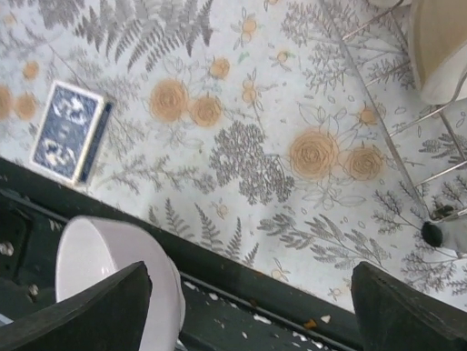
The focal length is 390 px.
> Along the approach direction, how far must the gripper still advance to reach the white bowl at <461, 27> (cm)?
10.2 cm
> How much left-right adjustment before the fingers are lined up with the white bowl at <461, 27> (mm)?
97 mm to the right
